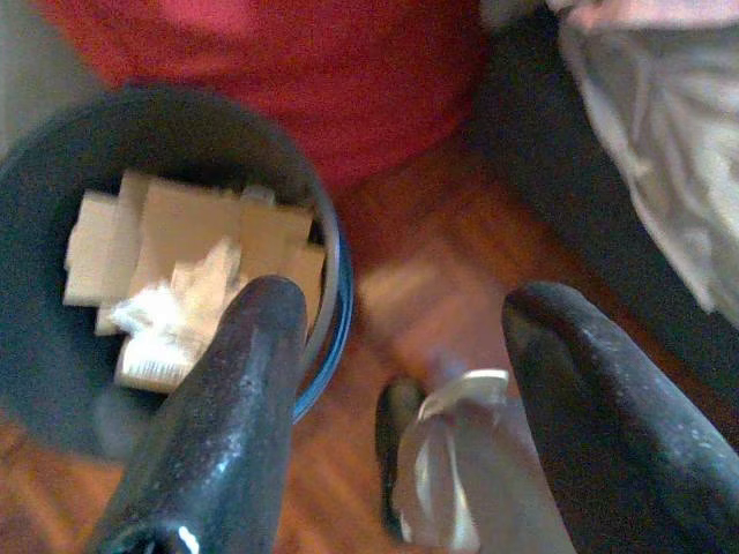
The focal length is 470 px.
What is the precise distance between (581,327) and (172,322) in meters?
0.457

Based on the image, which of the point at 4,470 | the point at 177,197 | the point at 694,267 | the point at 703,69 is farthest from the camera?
the point at 4,470

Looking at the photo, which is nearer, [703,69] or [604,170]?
[703,69]

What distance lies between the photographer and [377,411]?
0.599m

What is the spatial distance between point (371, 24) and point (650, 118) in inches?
9.51

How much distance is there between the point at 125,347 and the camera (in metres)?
0.440

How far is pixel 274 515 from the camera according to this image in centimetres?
6.9

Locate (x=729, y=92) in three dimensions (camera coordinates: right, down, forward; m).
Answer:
(0.231, -0.118, 0.295)

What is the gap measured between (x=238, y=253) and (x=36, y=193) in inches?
7.05

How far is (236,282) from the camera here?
0.483 m

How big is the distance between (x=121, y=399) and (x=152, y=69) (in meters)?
0.280

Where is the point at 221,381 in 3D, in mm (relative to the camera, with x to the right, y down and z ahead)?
(-20, 14, 64)

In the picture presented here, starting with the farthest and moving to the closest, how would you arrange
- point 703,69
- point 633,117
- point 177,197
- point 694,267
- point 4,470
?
point 4,470 > point 177,197 > point 694,267 > point 633,117 > point 703,69

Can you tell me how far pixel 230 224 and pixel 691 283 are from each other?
45.4 cm

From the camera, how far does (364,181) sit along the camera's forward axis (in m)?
0.640

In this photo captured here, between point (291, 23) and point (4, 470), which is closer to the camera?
point (291, 23)

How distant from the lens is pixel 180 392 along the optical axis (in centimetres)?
6.4

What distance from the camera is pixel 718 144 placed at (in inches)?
12.61

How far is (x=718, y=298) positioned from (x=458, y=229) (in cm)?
30.6

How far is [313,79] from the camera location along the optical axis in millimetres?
426

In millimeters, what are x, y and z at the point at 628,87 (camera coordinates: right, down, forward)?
(197, -144, 349)

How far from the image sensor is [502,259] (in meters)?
0.632

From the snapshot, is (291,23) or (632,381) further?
(291,23)
